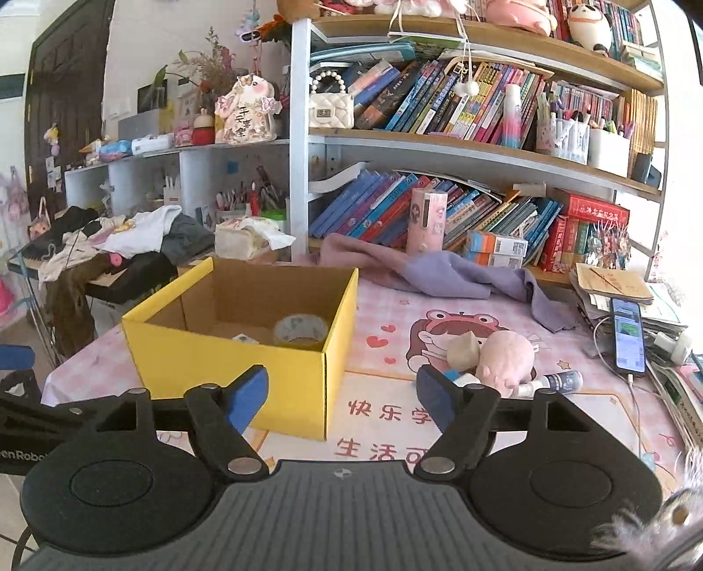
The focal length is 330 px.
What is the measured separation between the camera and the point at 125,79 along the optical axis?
40.12 inches

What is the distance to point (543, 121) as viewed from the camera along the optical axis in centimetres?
56.9

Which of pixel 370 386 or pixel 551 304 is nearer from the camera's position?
pixel 370 386

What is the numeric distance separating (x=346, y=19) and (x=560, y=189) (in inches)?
28.07

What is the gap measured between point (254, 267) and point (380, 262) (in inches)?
11.51

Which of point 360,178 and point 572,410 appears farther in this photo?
point 360,178

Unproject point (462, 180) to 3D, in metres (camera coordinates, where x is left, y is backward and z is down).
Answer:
(-0.292, -0.721, -0.269)

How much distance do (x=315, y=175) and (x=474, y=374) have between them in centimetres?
67.6

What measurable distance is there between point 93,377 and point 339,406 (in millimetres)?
361

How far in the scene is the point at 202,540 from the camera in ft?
0.115

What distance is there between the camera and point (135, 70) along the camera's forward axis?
3.256 feet

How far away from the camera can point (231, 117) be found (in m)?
0.696

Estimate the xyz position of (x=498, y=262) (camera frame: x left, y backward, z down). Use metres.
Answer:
(-0.371, -0.711, -0.070)

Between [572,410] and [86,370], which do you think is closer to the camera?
[572,410]

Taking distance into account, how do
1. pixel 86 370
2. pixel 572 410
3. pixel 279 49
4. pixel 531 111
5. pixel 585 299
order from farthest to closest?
1. pixel 279 49
2. pixel 531 111
3. pixel 585 299
4. pixel 86 370
5. pixel 572 410

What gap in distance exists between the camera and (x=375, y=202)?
0.796 metres

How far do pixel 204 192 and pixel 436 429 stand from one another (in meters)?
0.994

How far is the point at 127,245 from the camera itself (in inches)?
28.63

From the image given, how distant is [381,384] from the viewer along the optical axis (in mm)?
416

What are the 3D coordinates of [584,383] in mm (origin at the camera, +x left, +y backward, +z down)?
(-380, -392, 142)

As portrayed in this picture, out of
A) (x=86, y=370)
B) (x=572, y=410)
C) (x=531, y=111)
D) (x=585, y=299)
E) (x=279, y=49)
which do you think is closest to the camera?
(x=572, y=410)

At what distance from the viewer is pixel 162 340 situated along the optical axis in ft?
0.993

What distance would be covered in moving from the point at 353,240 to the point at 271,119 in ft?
1.213
